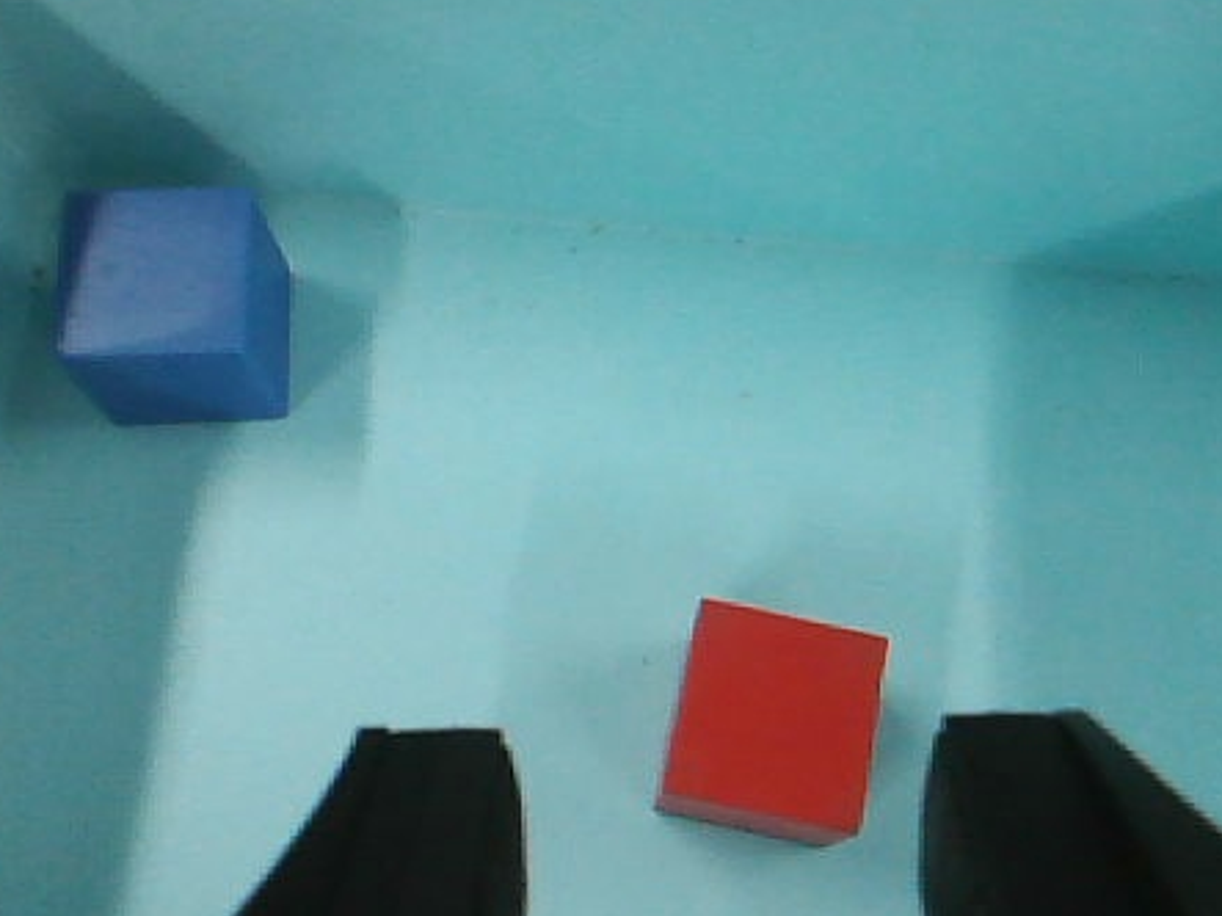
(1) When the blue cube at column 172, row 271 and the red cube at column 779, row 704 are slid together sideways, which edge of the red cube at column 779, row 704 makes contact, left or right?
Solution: Left
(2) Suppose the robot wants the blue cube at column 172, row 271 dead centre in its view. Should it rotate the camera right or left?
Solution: Left
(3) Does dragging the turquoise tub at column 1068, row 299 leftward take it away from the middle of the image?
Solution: No
